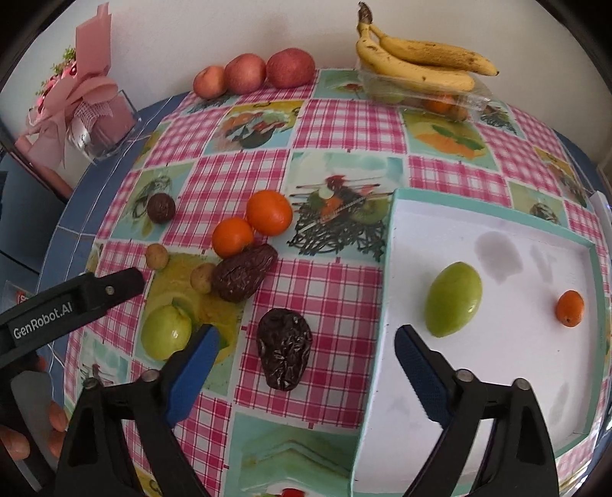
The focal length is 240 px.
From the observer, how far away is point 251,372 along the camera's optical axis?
0.527 ft

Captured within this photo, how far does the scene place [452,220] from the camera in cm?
17.6

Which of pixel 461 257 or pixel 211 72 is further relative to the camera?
pixel 211 72

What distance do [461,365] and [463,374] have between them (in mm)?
97

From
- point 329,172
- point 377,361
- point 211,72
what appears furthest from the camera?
point 211,72

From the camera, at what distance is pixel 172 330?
0.15 meters

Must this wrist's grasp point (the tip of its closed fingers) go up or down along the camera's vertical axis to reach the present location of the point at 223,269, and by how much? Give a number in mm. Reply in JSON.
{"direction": "up", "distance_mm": 31}

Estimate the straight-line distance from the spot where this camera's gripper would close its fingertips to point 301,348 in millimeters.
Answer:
22

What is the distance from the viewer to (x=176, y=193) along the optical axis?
243 mm

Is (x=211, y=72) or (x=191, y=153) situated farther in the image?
(x=211, y=72)

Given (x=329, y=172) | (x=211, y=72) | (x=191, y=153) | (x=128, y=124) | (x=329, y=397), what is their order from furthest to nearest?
(x=128, y=124)
(x=211, y=72)
(x=191, y=153)
(x=329, y=172)
(x=329, y=397)

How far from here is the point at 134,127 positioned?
361 millimetres

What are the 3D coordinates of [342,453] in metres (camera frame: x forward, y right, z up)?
(0.128, 0.028, -0.139)

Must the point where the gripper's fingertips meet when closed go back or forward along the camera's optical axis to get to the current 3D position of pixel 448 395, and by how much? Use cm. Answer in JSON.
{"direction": "back", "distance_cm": 7.0}

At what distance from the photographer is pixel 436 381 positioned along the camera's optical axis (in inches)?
2.65

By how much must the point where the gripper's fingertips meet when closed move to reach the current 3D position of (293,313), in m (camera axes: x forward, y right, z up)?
(0.019, -0.009, 0.004)

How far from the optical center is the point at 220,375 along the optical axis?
0.531 feet

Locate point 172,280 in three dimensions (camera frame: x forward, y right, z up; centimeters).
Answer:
(20.0, -12.7, -1.7)

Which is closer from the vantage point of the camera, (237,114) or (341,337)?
(341,337)

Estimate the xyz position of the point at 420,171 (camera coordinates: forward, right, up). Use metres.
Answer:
(0.200, 0.114, 0.091)

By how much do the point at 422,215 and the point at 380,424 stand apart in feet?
0.56

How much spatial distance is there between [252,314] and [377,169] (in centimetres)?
17.5

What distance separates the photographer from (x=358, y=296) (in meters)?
0.17

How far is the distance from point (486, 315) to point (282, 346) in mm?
160

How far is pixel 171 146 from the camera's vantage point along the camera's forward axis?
283 millimetres

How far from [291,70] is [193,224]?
26.9cm

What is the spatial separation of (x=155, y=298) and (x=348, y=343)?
18.4 cm
